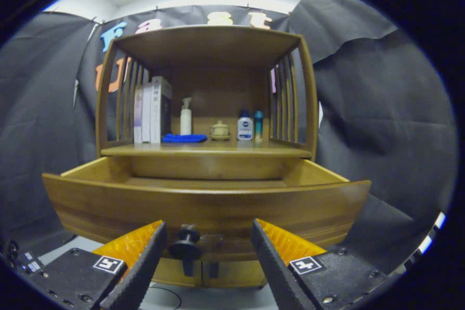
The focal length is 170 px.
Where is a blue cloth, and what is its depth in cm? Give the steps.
Position in the image: (193, 138)
Opposite edges: (163, 138), (206, 138)
Span in pixels = 206 - 163 = 43 px
Real span ≈ 15.1 cm
Distance from the camera = focal length · real span / span in pixels = 170 · 15.1 / 43 = 59.7 cm
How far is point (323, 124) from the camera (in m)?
0.851
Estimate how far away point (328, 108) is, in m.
0.764
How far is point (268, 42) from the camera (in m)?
0.374
